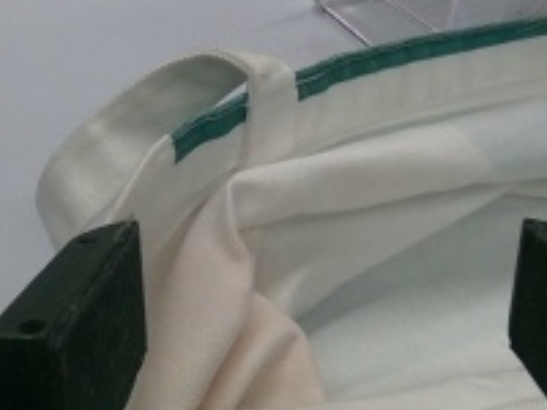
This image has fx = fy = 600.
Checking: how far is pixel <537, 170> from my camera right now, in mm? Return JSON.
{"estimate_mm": 212}

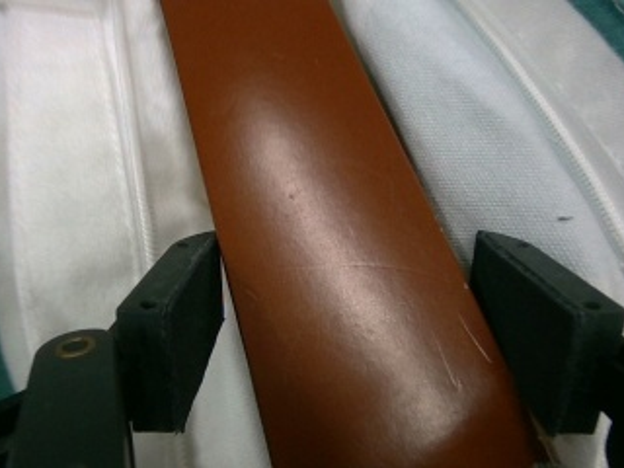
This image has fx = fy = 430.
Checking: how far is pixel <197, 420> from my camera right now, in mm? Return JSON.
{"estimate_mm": 98}

